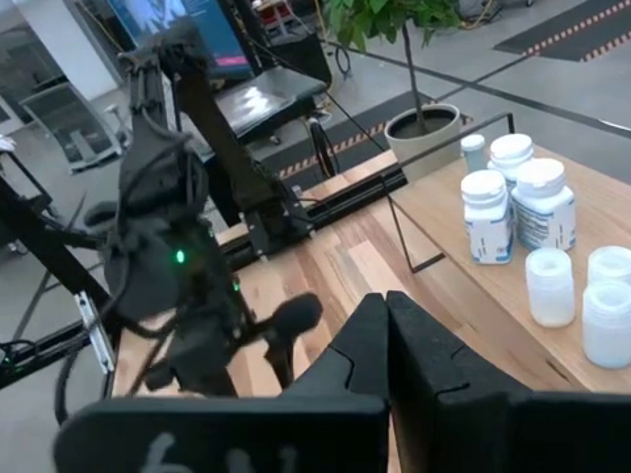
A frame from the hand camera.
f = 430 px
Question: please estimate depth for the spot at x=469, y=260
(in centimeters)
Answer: 42.8 centimeters

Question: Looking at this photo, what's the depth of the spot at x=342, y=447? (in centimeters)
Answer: 3.5 centimeters

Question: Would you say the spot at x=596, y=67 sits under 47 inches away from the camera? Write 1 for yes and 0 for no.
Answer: 0

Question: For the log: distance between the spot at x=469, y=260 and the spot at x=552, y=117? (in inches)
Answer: 106.9 inches

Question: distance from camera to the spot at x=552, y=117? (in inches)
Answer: 103.9 inches

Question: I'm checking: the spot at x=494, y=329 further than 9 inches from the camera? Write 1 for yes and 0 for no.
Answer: 1

